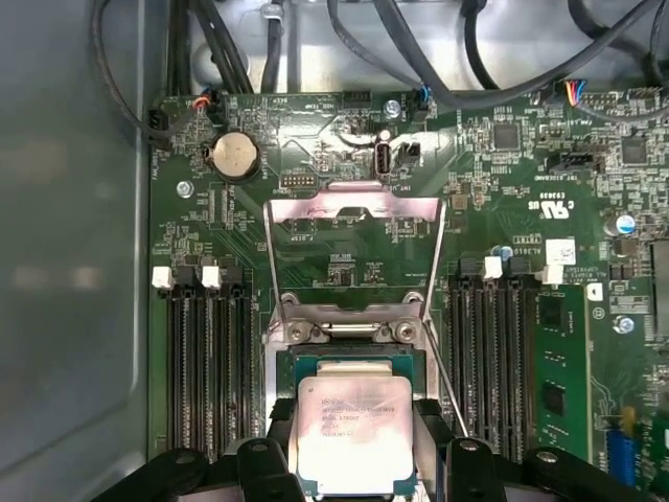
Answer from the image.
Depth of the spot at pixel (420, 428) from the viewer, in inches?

about 5.5 in

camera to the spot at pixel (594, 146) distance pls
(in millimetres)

about 186 mm

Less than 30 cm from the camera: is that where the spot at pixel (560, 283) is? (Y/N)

Y

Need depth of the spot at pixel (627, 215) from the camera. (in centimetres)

about 17.5 cm

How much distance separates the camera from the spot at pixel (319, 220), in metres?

about 0.187 m

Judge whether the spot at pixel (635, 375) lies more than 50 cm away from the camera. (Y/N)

N

